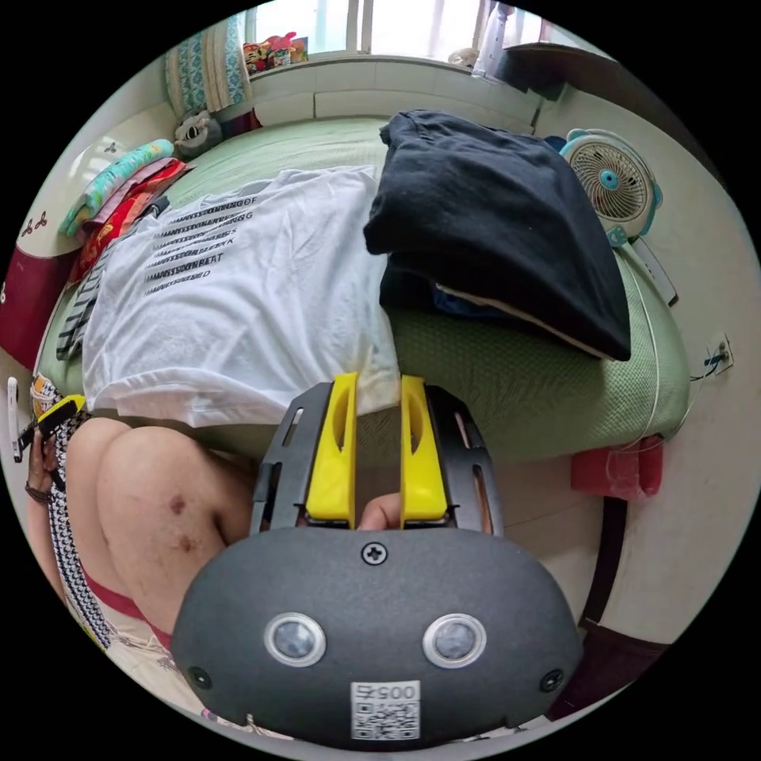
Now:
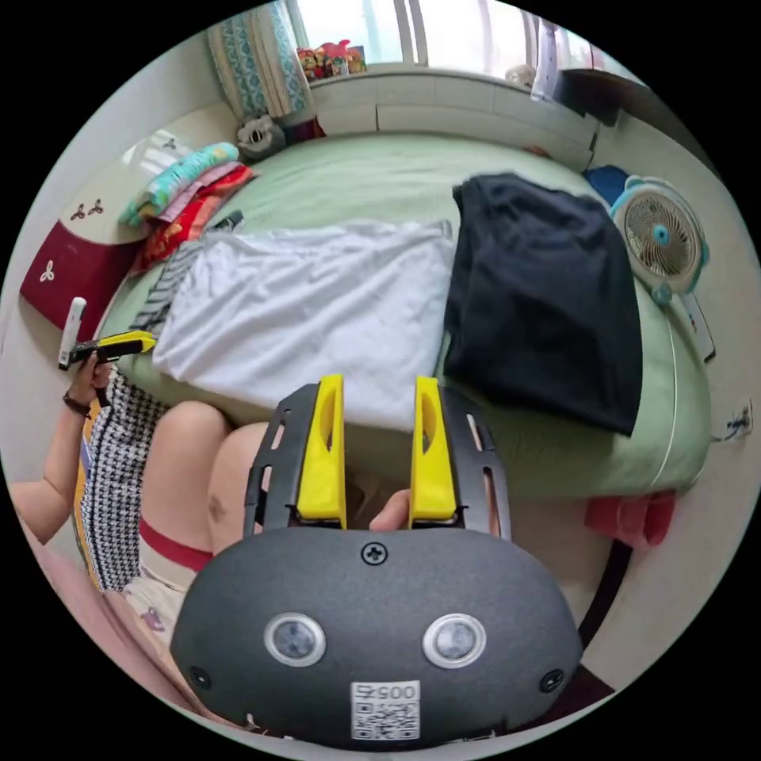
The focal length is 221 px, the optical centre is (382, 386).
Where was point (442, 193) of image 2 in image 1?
[375, 152]
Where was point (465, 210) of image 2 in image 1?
[392, 134]
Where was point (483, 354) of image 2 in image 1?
[414, 202]
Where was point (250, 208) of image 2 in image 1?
[179, 194]
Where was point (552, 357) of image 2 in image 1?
[519, 228]
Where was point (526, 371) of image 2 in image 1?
[488, 230]
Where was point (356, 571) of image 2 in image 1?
on the gripper
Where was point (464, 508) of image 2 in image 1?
on the gripper
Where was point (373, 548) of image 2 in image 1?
on the gripper
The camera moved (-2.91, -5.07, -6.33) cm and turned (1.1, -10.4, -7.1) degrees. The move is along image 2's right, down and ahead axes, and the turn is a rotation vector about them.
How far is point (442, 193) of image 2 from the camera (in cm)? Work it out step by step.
Same point in image 1: (375, 152)
Lens distortion: too large to triangulate
Estimated depth: about 37.5 cm
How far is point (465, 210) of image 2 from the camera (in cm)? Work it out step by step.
Same point in image 1: (392, 134)
Lens distortion: too large to triangulate
Estimated depth: about 19.8 cm
